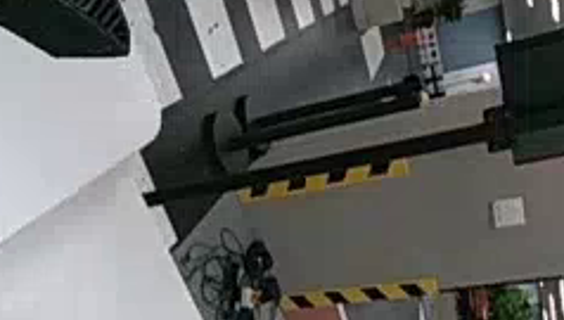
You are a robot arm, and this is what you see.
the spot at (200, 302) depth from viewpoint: 1.94 metres
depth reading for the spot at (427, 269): 2.26 metres
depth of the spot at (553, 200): 2.04 metres
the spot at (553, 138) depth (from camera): 1.32 metres
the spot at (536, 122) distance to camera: 1.22 metres
